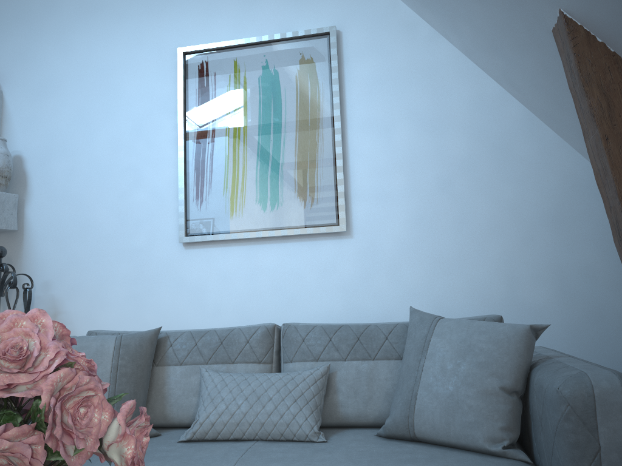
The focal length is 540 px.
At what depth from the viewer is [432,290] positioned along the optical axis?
2810 mm

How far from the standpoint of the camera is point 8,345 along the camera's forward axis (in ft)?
1.40

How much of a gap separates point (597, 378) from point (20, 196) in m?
3.28

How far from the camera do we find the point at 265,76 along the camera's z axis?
3.11m

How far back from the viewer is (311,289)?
9.63 ft

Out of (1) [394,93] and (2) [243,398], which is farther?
(1) [394,93]

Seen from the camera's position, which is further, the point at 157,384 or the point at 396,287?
the point at 396,287

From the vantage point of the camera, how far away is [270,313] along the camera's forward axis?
9.71 ft

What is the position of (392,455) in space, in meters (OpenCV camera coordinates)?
(0.26, 0.72, 1.74)

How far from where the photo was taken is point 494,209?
2.80m

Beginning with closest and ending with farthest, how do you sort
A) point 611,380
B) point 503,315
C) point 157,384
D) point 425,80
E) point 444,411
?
point 611,380 < point 444,411 < point 157,384 < point 503,315 < point 425,80

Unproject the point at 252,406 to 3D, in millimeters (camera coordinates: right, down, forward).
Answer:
(-217, 648, 2012)

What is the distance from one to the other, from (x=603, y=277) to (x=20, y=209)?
11.0 feet

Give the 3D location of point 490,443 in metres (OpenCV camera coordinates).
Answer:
(0.57, 0.66, 1.70)

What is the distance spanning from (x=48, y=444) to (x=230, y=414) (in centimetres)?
169

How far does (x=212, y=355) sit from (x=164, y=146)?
1455 mm

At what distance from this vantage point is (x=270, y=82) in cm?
310

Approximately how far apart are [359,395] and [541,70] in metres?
1.64

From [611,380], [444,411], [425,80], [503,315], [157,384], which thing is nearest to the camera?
[611,380]

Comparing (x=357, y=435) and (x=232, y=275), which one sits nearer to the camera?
(x=357, y=435)

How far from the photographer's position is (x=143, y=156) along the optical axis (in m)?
3.24

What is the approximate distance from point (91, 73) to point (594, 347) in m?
3.27

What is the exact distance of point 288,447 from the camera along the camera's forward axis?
1880mm
